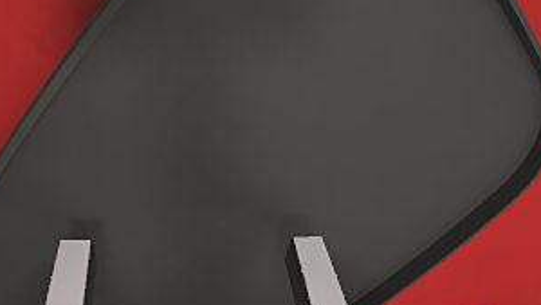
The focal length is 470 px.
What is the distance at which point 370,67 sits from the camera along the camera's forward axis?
0.137 metres

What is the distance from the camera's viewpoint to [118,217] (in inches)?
5.90

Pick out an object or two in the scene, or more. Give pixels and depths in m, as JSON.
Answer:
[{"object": "tray", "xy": [258, 127], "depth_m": 0.141}]

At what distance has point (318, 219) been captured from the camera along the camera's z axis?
17.0 centimetres

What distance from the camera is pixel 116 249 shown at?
0.158m

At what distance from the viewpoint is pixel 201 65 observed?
12.5cm

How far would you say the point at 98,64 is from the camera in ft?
0.386

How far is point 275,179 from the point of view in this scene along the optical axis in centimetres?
15.4
